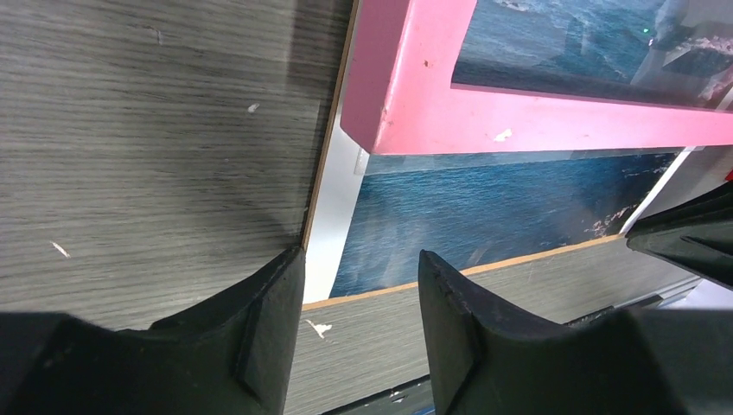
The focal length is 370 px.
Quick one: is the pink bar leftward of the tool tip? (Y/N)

N

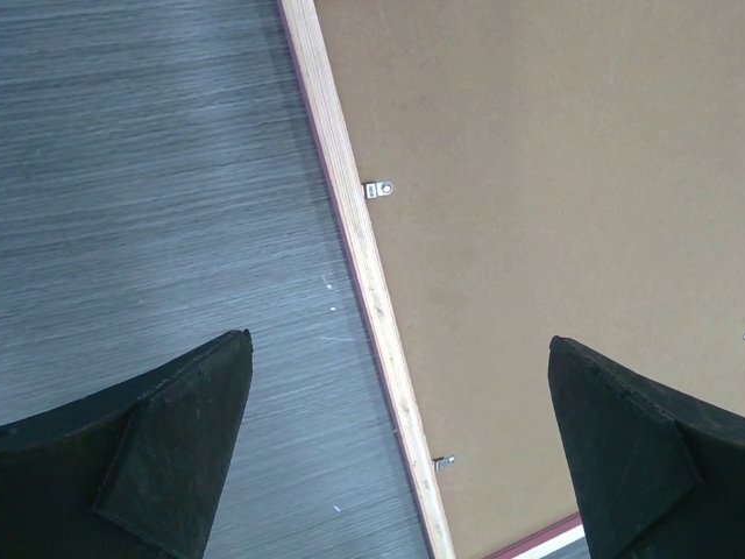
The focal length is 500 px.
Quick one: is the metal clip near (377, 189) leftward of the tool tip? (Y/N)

Y

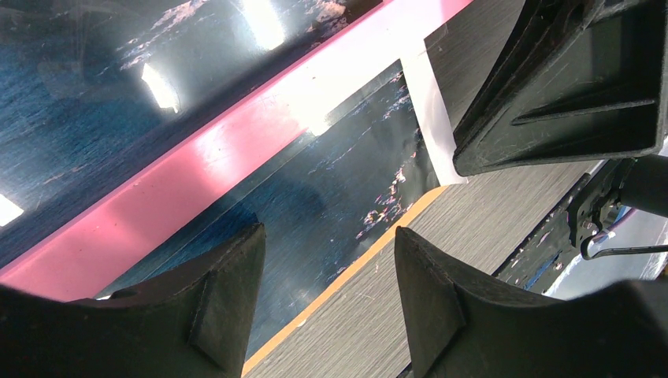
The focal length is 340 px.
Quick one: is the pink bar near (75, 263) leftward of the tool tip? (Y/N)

Y

